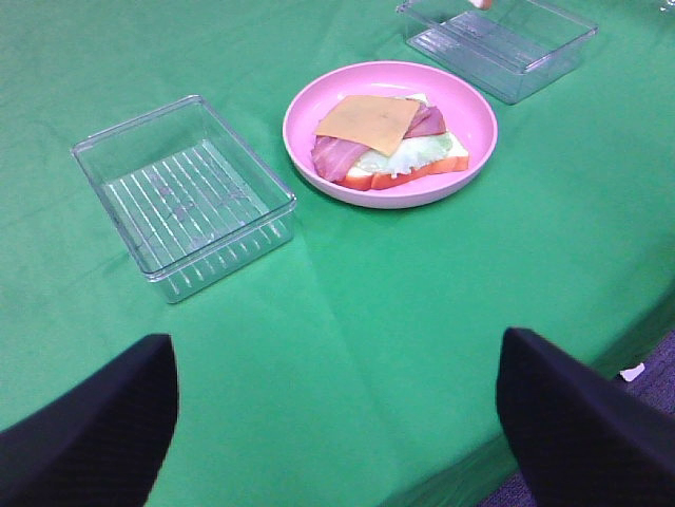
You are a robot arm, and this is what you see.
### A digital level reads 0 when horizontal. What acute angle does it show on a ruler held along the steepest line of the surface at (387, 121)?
3 degrees

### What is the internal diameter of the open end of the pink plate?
19.1 centimeters

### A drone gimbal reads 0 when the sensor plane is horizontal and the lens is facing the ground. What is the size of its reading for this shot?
38 degrees

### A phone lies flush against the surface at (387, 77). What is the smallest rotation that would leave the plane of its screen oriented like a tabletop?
51 degrees

